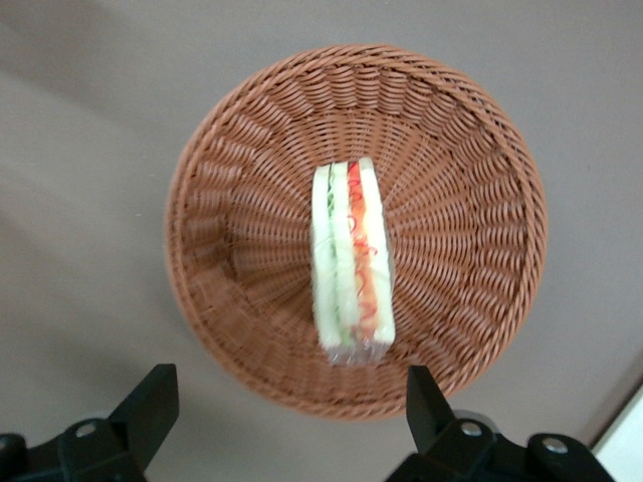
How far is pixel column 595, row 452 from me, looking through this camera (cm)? 37.7
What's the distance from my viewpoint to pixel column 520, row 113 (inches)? 12.9
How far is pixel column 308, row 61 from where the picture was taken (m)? 0.278
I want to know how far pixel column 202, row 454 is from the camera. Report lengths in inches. 15.3
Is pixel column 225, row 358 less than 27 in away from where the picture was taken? Yes.
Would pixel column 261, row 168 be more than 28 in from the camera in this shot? No.
